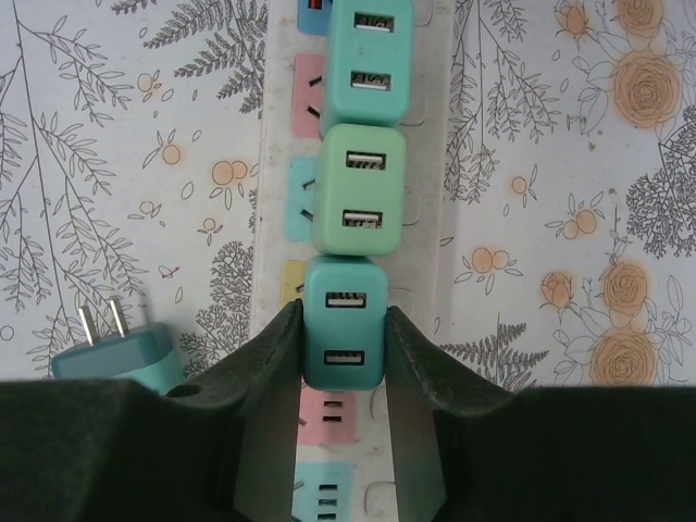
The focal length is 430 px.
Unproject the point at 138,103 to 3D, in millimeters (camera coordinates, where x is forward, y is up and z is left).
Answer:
(192, 70, 96)

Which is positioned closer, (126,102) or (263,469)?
(263,469)

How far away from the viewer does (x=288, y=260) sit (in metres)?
0.17

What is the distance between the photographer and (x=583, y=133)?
22.2cm

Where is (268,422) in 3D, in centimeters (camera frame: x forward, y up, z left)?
(7.0, -2.7, 1.3)

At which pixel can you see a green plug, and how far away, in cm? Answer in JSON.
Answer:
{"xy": [360, 189], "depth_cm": 13.1}

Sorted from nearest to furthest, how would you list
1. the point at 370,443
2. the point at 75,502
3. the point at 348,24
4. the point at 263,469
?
the point at 75,502
the point at 263,469
the point at 348,24
the point at 370,443

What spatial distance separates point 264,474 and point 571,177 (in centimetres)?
21.5

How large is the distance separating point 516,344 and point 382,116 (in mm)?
146

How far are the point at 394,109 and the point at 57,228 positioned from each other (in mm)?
159

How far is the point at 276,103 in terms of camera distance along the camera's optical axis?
17.1cm

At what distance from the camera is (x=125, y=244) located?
7.62 inches

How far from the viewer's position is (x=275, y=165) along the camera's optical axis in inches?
6.76

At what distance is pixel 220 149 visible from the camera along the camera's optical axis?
198 mm

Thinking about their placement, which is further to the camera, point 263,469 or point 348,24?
point 348,24

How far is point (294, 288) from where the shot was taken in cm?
17.4

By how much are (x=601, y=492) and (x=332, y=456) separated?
16.5 cm

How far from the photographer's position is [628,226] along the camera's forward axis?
0.745 ft
